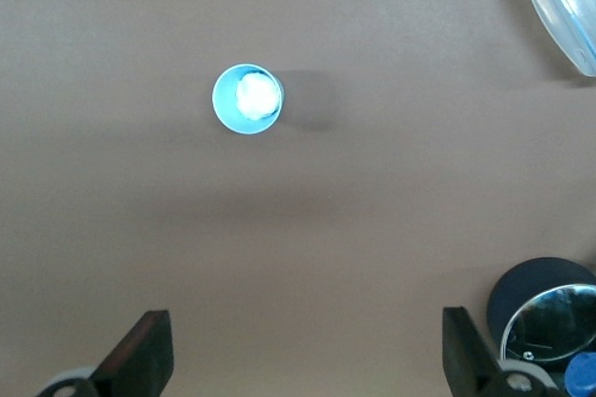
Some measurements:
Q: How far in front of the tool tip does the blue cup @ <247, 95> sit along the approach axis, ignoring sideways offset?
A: 429mm
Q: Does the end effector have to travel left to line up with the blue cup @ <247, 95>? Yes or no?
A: yes
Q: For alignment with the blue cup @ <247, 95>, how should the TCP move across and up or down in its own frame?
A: 100mm to the left, 74mm up
